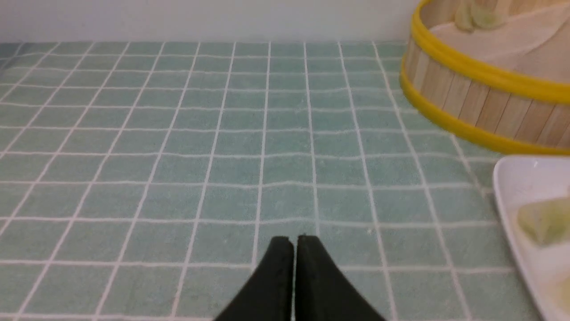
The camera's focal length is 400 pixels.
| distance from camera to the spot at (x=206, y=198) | 0.314m. |
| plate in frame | Y. |
